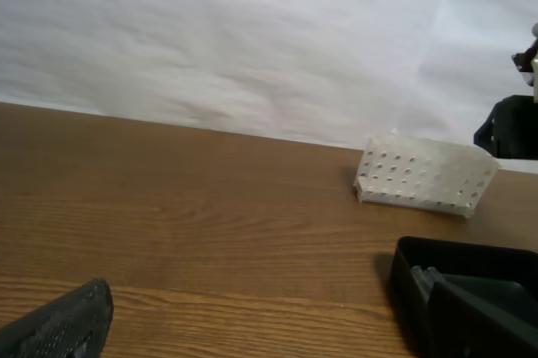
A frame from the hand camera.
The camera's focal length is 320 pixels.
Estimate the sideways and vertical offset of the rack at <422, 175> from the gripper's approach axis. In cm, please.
Shift 21.6 centimetres to the right and 12.8 centimetres down.
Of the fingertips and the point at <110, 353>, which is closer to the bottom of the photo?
The point at <110, 353> is nearer the bottom of the photo than the fingertips.
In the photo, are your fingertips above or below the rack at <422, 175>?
In the photo, the fingertips are below the rack at <422, 175>.
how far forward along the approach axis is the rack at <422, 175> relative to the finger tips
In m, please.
Roughly 0.362 metres ahead of the tips.
